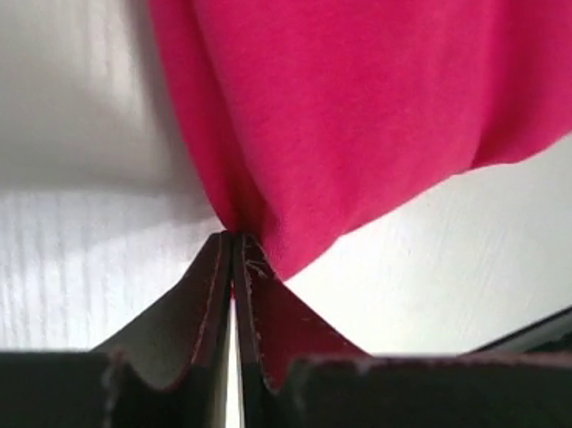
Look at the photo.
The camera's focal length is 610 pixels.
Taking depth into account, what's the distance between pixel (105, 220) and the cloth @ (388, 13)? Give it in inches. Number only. 3.3
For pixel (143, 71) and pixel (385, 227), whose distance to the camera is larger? pixel (385, 227)
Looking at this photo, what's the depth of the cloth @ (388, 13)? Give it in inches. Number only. 5.6
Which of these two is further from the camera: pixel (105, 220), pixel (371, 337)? pixel (371, 337)
